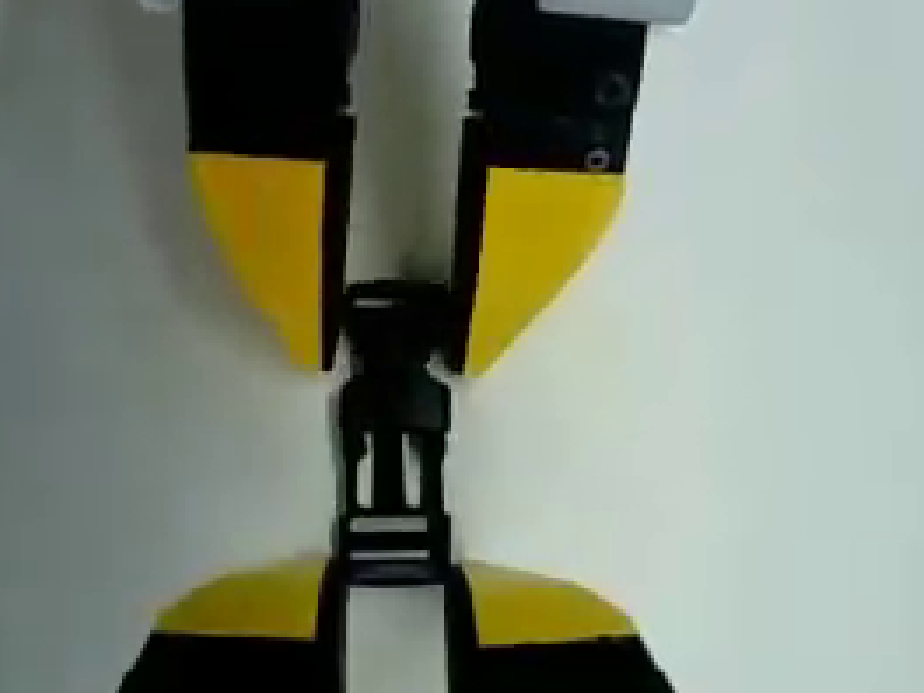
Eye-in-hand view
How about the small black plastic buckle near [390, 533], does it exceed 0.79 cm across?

Yes.

